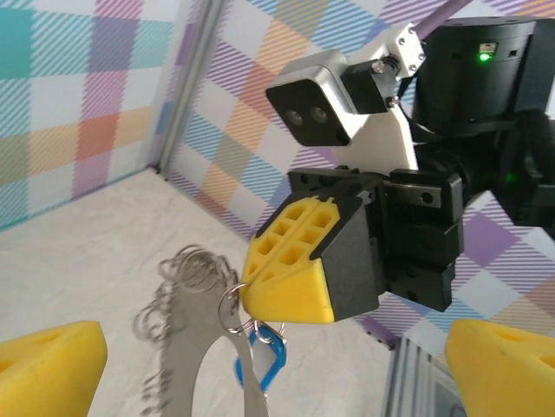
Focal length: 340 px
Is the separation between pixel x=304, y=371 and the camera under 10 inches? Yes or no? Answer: No
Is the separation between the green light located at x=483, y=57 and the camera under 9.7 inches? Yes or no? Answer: Yes
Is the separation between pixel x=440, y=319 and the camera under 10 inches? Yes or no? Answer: No
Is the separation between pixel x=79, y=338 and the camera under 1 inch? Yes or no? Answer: No
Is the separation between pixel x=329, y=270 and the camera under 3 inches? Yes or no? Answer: No
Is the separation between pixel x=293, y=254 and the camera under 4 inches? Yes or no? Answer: No
